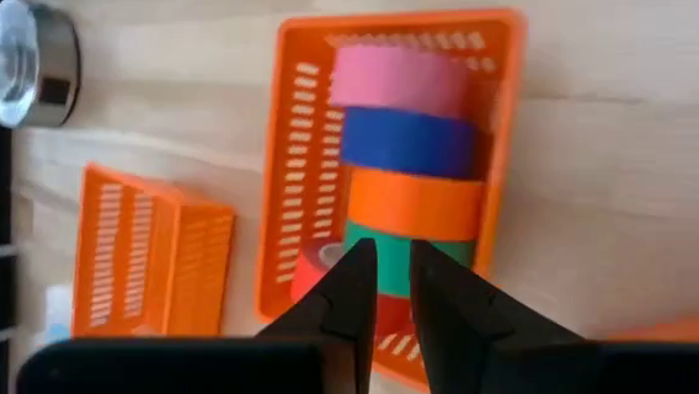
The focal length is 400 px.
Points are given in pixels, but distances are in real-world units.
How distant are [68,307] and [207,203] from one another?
28.6cm

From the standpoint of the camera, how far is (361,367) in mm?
66

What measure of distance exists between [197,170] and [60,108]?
0.20m

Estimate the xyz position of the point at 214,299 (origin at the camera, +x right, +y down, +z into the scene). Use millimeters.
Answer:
(-98, 74, 293)

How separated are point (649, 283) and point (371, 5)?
0.647 feet

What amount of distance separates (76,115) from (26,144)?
0.12 metres

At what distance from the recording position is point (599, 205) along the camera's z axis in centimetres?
17.5

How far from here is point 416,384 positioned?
160 mm

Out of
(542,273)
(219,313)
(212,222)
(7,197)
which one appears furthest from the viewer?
(7,197)

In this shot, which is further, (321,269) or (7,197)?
(7,197)

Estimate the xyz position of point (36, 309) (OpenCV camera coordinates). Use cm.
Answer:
(-36.6, 13.1, 47.3)

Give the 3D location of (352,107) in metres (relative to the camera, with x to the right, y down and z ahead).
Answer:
(0.001, -0.038, 0.170)

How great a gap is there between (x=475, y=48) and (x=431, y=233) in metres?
0.08

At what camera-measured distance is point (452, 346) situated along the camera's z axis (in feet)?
0.24

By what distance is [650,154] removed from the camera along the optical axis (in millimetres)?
164

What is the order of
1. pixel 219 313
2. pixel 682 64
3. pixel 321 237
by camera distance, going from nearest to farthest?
pixel 682 64
pixel 321 237
pixel 219 313

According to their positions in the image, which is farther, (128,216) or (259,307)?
(128,216)

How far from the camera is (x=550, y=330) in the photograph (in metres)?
0.06

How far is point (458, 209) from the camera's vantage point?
0.16 metres

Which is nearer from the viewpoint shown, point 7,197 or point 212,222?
point 212,222

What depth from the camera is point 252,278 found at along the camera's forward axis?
0.29 m

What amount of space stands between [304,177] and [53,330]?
42.0 centimetres

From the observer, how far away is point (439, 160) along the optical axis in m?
0.16
